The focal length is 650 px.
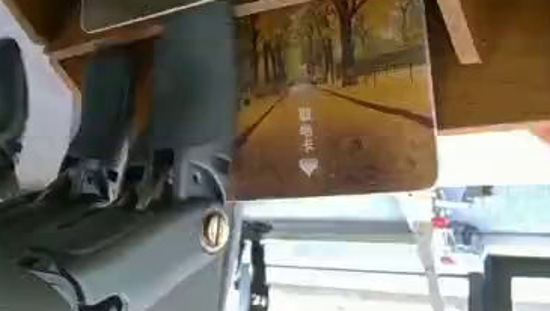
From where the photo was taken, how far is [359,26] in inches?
5.90

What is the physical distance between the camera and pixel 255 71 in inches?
6.52

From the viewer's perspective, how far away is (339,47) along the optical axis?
153 mm

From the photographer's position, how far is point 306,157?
15.8 cm

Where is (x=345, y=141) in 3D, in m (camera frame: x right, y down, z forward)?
(0.015, -0.004, 0.153)

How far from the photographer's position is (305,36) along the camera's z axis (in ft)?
0.519

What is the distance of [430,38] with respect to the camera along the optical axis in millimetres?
146

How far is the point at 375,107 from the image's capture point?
5.84 inches

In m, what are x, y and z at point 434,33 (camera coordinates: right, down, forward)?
(0.034, -0.026, 0.146)

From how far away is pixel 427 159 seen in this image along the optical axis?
0.468 feet

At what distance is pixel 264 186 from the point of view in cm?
16.3
